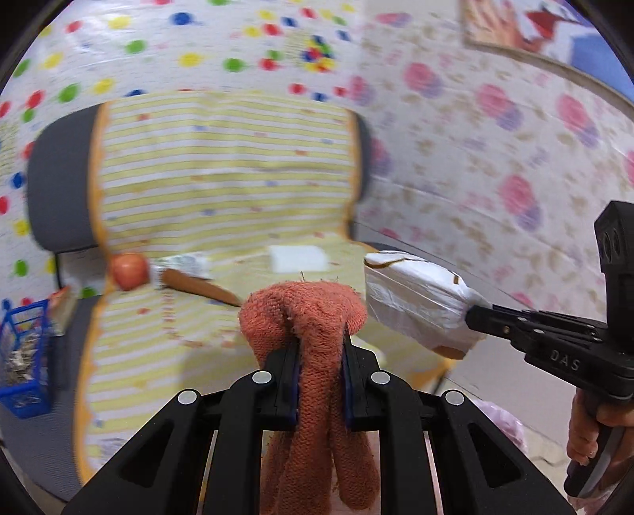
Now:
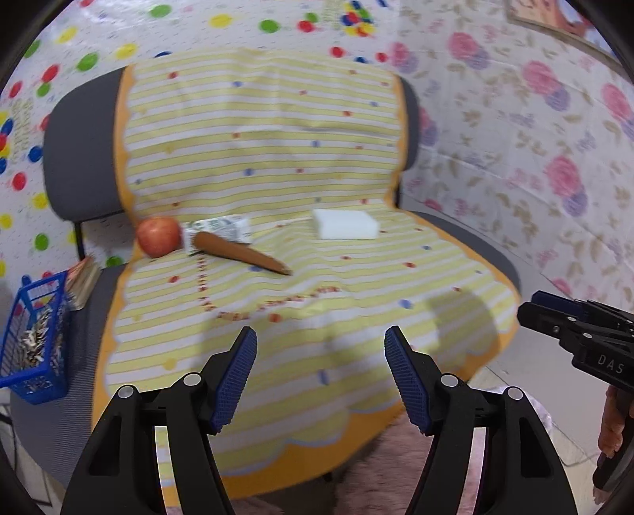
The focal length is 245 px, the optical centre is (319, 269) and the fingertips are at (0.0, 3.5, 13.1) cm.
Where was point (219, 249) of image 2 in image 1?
[183, 284]
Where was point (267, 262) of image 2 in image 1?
[225, 296]
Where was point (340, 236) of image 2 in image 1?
[294, 270]
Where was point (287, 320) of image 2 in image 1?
[239, 346]
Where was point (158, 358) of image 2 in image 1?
[131, 380]
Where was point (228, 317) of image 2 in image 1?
[191, 344]
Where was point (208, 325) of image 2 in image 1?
[173, 352]
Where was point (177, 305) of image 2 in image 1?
[147, 334]
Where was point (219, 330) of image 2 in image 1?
[183, 356]
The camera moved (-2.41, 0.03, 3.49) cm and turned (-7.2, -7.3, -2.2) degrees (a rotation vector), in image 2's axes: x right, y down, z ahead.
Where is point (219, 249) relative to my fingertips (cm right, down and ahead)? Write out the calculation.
In image 1: (183, 284)
Lens distortion: too large to triangulate
Depth ≈ 30.1 cm
Right of the camera ≈ -13.0 cm
Down from the camera ≈ -2.6 cm
Offset = (right, down, depth) − fingertips = (-13.0, -2.6, 30.1) − (0.0, 3.5, 13.1) = (-13.0, -6.1, 17.0) cm
If I closed now, would that point be between the fingertips? no
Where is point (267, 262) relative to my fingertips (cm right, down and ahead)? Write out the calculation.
In image 1: (225, 296)
Lens distortion: small
Without the rotation = (225, 296) rotated by (7.2, 7.3, 2.2) degrees = (259, 262)
Parallax in x = 259 − 267 = -8 px, too small to triangulate
Depth ≈ 29.6 cm
Right of the camera = (x − centre x) × depth ÷ focal length = (267 − 319) × 29.6 ÷ 245 = -6.3 cm
Down from the camera = (y − centre y) × depth ÷ focal length = (262 − 269) × 29.6 ÷ 245 = -0.8 cm
Offset = (right, down, depth) − fingertips = (-6.3, -0.8, 29.6) − (0.0, 3.5, 13.1) = (-6.3, -4.3, 16.5) cm
If I closed now, would that point be between the fingertips? no
